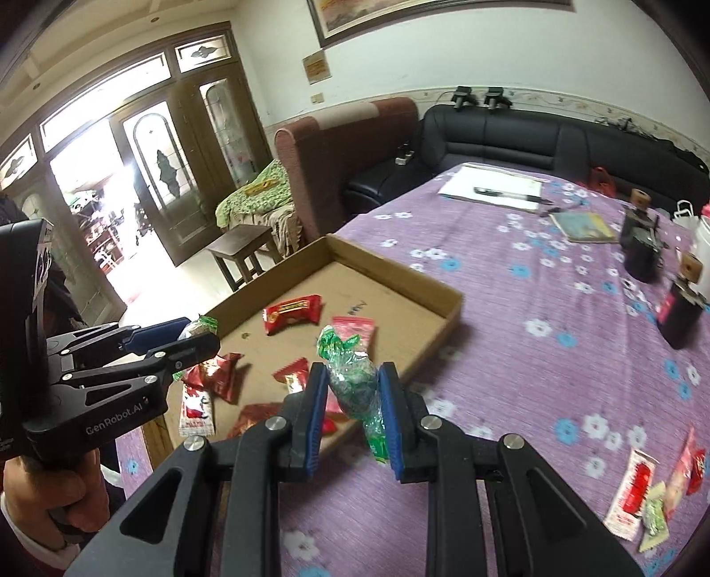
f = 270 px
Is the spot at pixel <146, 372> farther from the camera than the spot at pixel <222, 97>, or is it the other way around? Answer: the spot at pixel <222, 97>
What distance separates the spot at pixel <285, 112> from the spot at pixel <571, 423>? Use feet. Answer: 10.6 feet
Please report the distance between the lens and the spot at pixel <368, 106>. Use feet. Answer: 4.1 feet
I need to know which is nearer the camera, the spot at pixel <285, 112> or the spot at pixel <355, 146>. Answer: the spot at pixel <355, 146>
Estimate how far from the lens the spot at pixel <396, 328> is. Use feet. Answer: 0.8 feet
